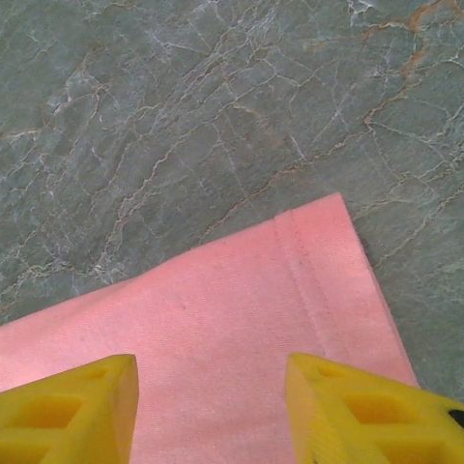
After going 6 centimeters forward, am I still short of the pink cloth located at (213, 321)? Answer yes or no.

no

